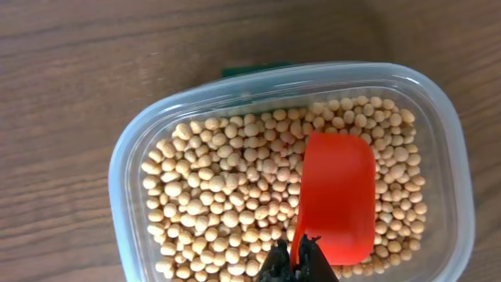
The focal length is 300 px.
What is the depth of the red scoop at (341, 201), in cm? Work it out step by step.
True size ≈ 3.4 cm
Endpoints: (300, 196), (375, 206)
Size in the image = √((375 − 300)² + (206 − 196)²) = 76 px
Distance from the camera = focal length × true size ÷ size in the image = 300 × 3.4 ÷ 76 = 13.4 cm
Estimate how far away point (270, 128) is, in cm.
15.4
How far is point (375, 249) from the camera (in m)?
0.162
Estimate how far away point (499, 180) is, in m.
0.210
